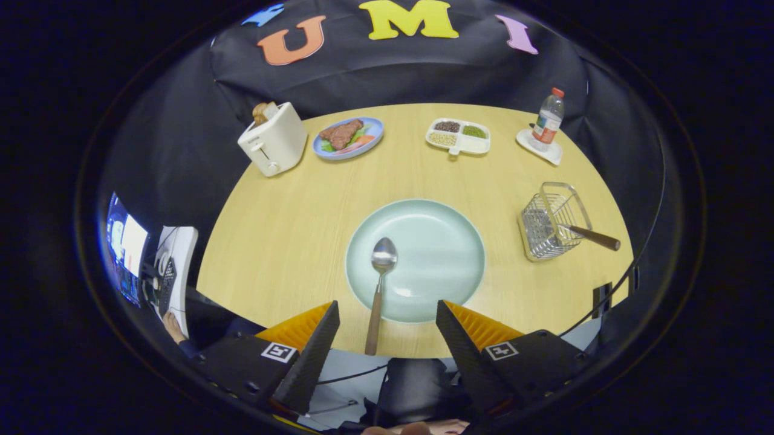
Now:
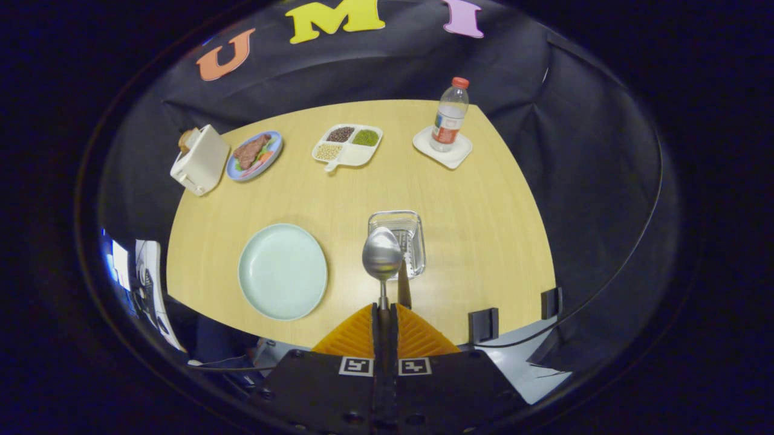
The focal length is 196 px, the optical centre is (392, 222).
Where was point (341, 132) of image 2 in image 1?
[448, 125]
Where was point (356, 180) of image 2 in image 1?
[480, 167]
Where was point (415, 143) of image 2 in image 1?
[519, 141]
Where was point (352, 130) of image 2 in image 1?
[457, 124]
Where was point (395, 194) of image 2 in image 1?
[520, 182]
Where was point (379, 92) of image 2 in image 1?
[458, 97]
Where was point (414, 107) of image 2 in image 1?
[498, 112]
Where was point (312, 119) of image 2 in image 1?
[404, 113]
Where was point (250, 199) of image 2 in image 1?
[351, 178]
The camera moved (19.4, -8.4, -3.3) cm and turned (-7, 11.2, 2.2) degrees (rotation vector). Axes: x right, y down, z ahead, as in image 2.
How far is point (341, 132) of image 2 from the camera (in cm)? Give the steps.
Match in image 1: (448, 125)
Lens distortion: too large to triangulate
Depth by eye ~ 47.6 cm
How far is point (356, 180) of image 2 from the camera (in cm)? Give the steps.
Match in image 1: (480, 167)
Lens distortion: too large to triangulate
Depth by eye ~ 42.3 cm
